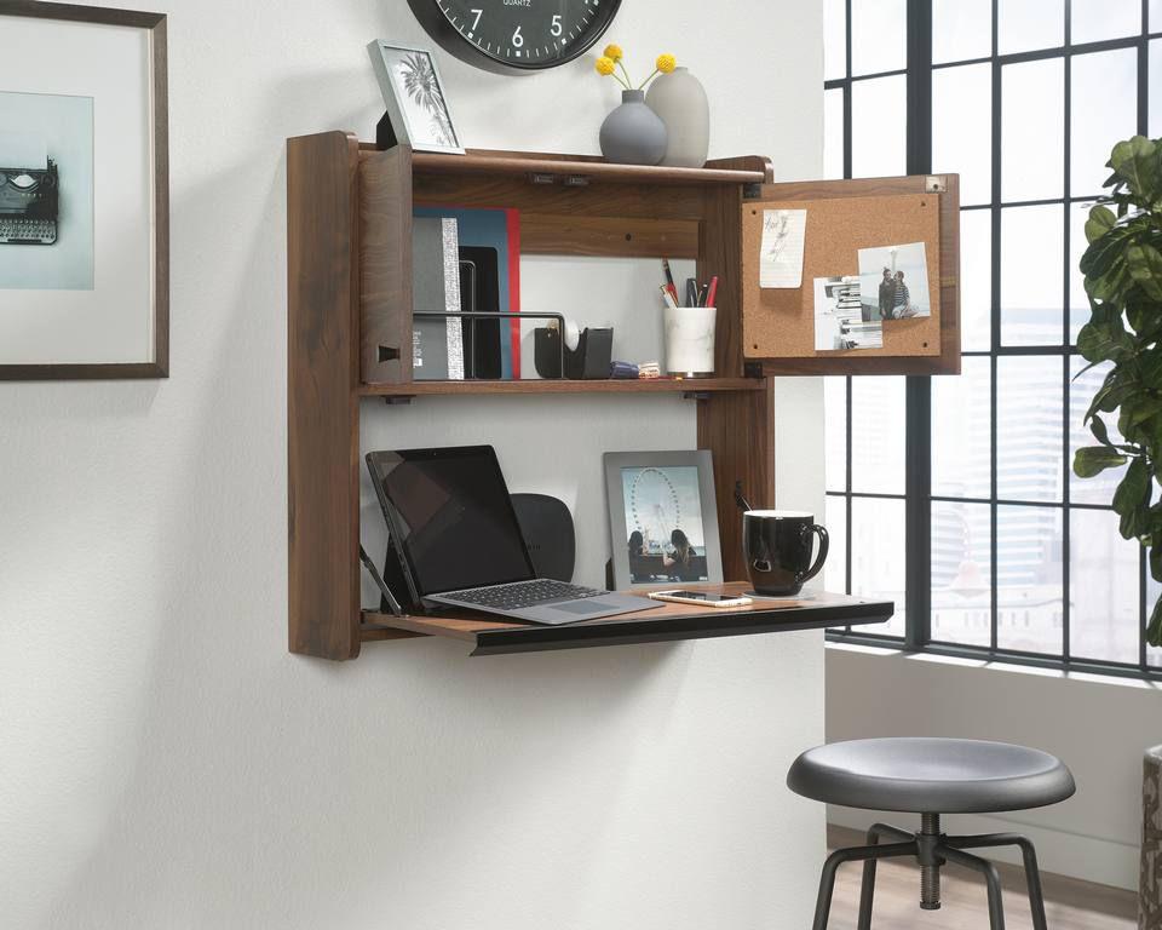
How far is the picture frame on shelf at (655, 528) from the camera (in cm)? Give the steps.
Endpoints: (660, 451), (660, 584)
Real size: about 24.5 cm
Size in the image = 584 - 451 = 133 px
Focal length: about 1420 px
Distance = focal length * real size / size in the image = 1420 * 24.5 / 133 = 261.6 cm
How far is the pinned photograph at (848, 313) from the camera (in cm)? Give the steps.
Endpoints: (848, 275), (848, 350)
Real size: about 13.4 cm
Size in the image = 350 - 275 = 75 px
Distance = focal length * real size / size in the image = 1420 * 13.4 / 75 = 253.7 cm
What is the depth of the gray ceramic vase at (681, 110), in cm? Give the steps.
Endpoints: (674, 68), (701, 167)
Real size: about 17.9 cm
Size in the image = sqrt((701 - 674)^2 + (167 - 68)^2) = 103 px
Distance = focal length * real size / size in the image = 1420 * 17.9 / 103 = 246.8 cm
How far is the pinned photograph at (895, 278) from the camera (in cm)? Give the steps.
Endpoints: (896, 244), (896, 320)
Real size: about 13.3 cm
Size in the image = 320 - 244 = 76 px
Distance = focal length * real size / size in the image = 1420 * 13.3 / 76 = 248.5 cm
